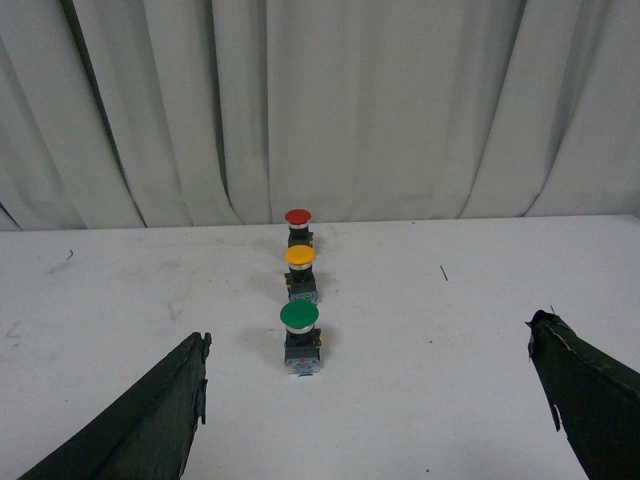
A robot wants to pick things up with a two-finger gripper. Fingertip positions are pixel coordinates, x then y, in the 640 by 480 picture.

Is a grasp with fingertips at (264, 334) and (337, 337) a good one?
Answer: Yes

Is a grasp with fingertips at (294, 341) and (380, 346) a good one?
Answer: No

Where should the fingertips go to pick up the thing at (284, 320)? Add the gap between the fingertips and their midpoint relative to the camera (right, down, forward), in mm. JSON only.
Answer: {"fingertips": [[272, 335], [330, 333]], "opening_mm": 58, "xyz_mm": [-20, 90, 401]}

